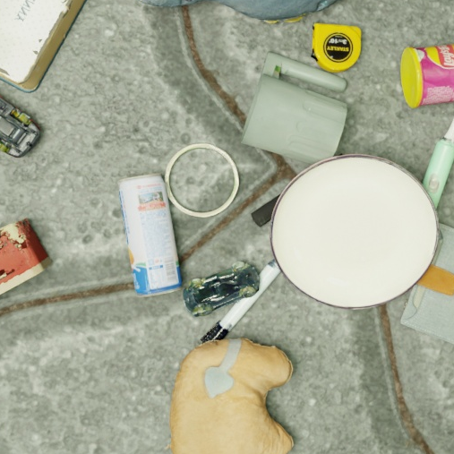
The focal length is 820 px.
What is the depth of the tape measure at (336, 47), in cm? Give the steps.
Edges: (311, 47), (361, 47)
True span ≈ 5.9 cm
Span in pixels = 361 - 311 = 50 px
Depth = focal length × true span / span in pixels = 820 × 5.9 / 50 = 96.8 cm
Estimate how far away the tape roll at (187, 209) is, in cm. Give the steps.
Edges: (163, 180), (240, 180)
True span ≈ 8.9 cm
Span in pixels = 240 - 163 = 77 px
Depth = focal length × true span / span in pixels = 820 × 8.9 / 77 = 94.8 cm
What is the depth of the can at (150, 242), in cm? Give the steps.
Edges: (139, 175), (158, 293)
True span ≈ 13.6 cm
Span in pixels = √((158 - 139)² + (293 - 175)²) = 120 px
Depth = focal length × true span / span in pixels = 820 × 13.6 / 120 = 92.9 cm
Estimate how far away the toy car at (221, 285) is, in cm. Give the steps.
Edges: (184, 303), (259, 273)
True span ≈ 9.2 cm
Span in pixels = √((259 - 184)² + (303 - 273)²) = 81 px
Depth = focal length × true span / span in pixels = 820 × 9.2 / 81 = 93.1 cm
